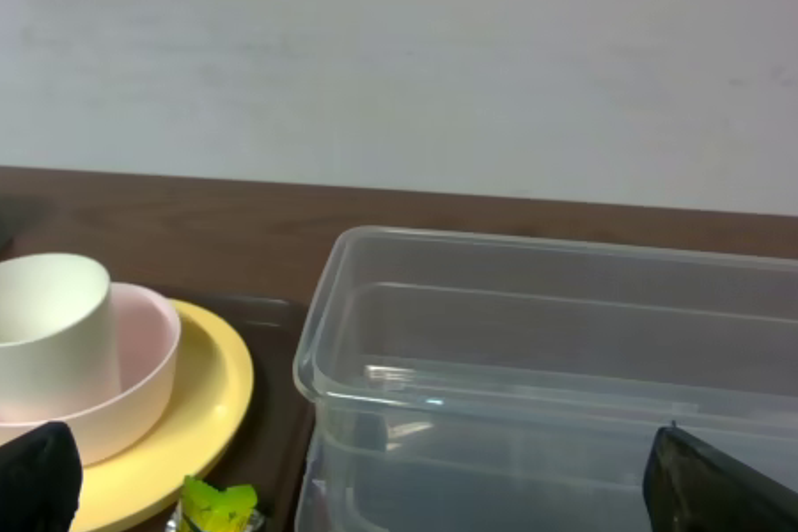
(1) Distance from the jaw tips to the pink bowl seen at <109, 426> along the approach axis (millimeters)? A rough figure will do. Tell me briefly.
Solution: 150 mm in the pointing direction.
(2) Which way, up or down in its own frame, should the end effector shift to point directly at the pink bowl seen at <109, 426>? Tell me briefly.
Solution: Shift down.
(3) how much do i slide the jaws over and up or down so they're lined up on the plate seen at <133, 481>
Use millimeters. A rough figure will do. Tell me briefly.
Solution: Shift it 111 mm to the left and 144 mm down.
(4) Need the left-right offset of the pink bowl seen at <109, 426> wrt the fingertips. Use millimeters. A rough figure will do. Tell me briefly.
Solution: It comes to 121 mm to the left.
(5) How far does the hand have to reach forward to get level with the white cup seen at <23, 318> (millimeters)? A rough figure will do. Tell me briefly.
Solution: 180 mm.
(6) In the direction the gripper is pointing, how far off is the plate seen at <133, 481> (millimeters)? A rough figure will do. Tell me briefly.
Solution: Approx. 142 mm.
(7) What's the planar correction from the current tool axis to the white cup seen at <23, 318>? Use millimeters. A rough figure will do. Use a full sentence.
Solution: The gripper should go 169 mm to the left and 74 mm down.
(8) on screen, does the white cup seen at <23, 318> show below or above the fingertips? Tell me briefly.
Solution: In the picture, the white cup seen at <23, 318> is above the fingertips.
